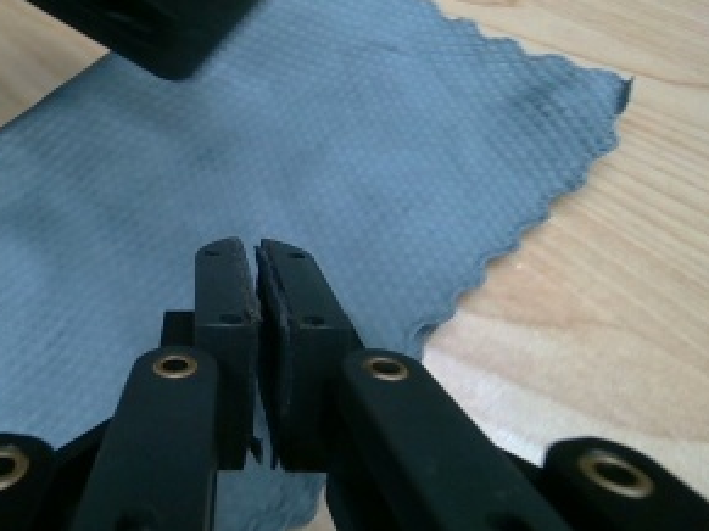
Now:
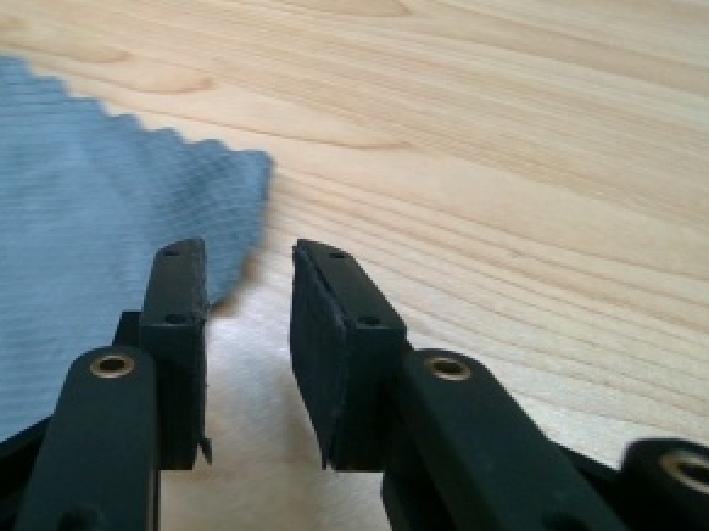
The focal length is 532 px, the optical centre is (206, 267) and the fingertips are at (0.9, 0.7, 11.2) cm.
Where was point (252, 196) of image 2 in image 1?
[605, 109]
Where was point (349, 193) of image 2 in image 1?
[662, 121]
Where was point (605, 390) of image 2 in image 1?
out of view
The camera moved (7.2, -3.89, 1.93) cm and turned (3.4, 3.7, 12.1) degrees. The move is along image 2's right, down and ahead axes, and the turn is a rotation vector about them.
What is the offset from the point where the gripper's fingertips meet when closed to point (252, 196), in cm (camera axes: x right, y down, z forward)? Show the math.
Match in image 1: (605, 109)
Lens distortion: small
Corrected for the turn = (605, 109) rotated by (-3.4, -3.7, -12.1) degrees = (512, 77)
Disparity in x = 512 - 252 = 260 px
Pixels from centre = 512 - 206 = 306 px
Depth = (focal length · move right - pixels from centre · move ahead) / disparity = (532 · 7.2 - 306 · 1.93) / 260 = (3830.4 - 590.58) / 260 = 3239.82 / 260 = 12.5 cm
Right of the camera = (x - centre x) · depth / focal length = (252 - 206) · 12.5 / 532 = 1.1 cm
Down from the camera = (y - centre y) · depth / focal length = (196 - 267) · 12.5 / 532 = -1.7 cm
From the fingertips = (right, down, depth) - fingertips = (1.1, -1.7, 12.5) - (0.9, 0.7, 11.2) = (0.2, -2.4, 1.3) cm
Would the fingertips close on that exact spot? no
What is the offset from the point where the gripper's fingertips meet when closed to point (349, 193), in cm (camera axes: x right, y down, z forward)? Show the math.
Match in image 1: (662, 121)
Lens distortion: small
Corrected for the turn = (662, 121) rotated by (-3.4, -3.7, -12.1) degrees = (564, 78)
Disparity in x = 564 - 349 = 215 px
Pixels from centre = 564 - 206 = 358 px
Depth = (focal length · move right - pixels from centre · move ahead) / disparity = (532 · 7.2 - 358 · 1.93) / 215 = (3830.4 - 690.94) / 215 = 3139.46 / 215 = 14.6 cm
Right of the camera = (x - centre x) · depth / focal length = (349 - 206) · 14.6 / 532 = 3.9 cm
Down from the camera = (y - centre y) · depth / focal length = (193 - 267) · 14.6 / 532 = -2.0 cm
From the fingertips = (right, down, depth) - fingertips = (3.9, -2.0, 14.6) - (0.9, 0.7, 11.2) = (3.0, -2.7, 3.4) cm
Would the fingertips close on that exact spot? no
